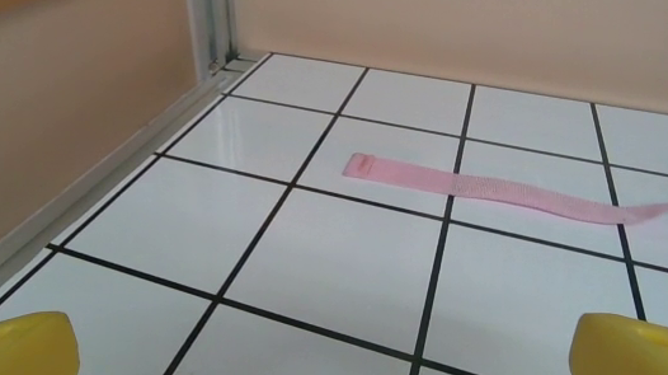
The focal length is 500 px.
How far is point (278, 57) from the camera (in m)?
0.503
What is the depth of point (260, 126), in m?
0.389
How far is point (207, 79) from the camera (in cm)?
49.3
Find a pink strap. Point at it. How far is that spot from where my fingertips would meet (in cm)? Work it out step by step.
Where the fingertips would meet: at (323, 337), depth: about 9.4 cm
Pink strap: at (365, 167), depth: about 34.5 cm
Forward = object depth - fingertip depth = 34.5 - 9.4 = 25.1 cm
Right of the fingertips: about 3.2 cm
Down from the fingertips: about -2.5 cm
Total distance = sqrt(forward^2 + right^2 + down^2) = sqrt(25.1^2 + 3.2^2 + (-2.5)^2) = 25.4 cm
